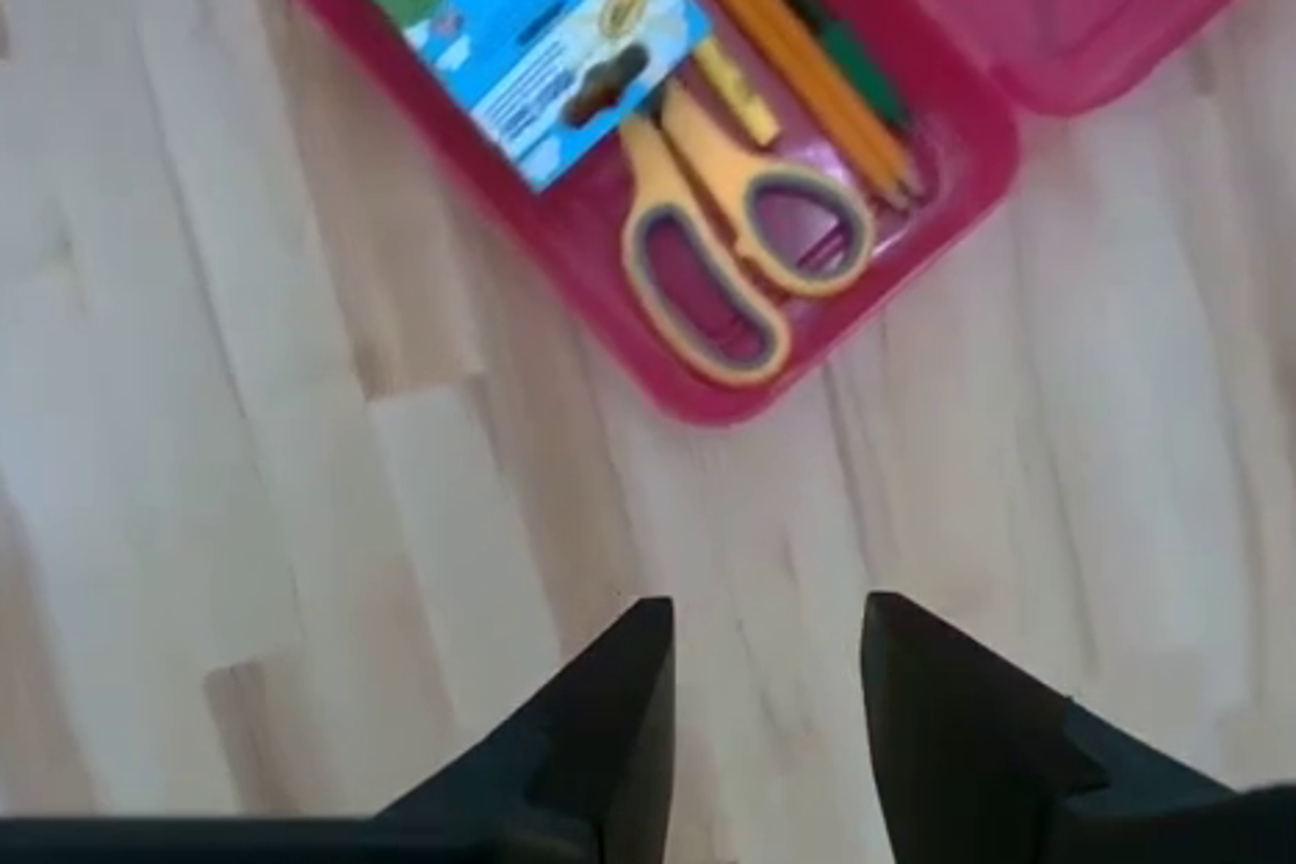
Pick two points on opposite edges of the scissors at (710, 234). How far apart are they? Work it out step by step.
Actual size ~ 6.4 cm
Endpoints: (647, 314), (772, 159)
Size in pixels = sqrt((772 - 647)**2 + (314 - 159)**2) = 199 px
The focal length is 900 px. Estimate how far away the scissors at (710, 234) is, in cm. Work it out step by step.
Distance = focal length * actual size / size in pixels = 900 * 6.4 / 199 = 28.9 cm
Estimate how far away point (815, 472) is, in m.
0.312
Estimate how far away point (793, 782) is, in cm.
32.2
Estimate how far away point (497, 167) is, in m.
0.295
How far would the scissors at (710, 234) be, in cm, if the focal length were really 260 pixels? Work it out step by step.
Distance = focal length * actual size / size in pixels = 260 * 6.4 / 199 = 8.4 cm
